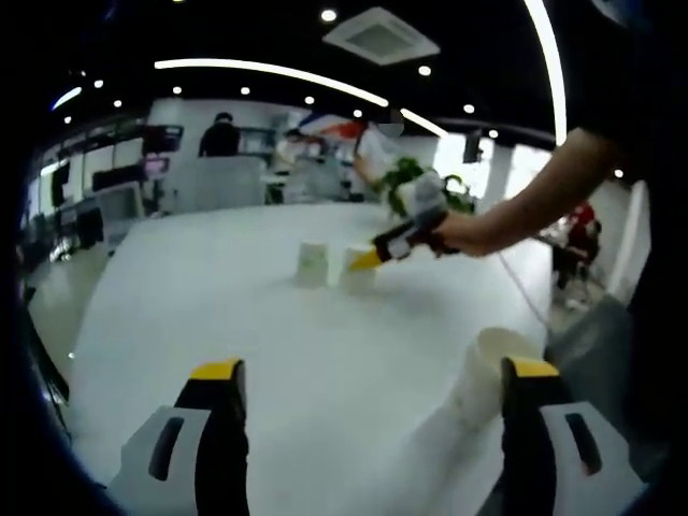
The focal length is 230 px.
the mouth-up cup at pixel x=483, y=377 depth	0.153 m
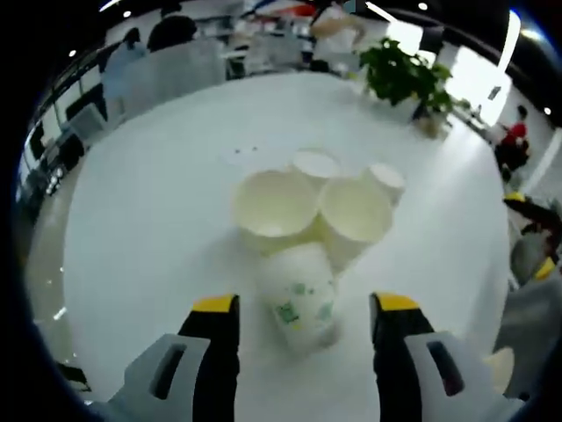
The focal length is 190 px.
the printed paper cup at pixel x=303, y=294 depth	0.133 m
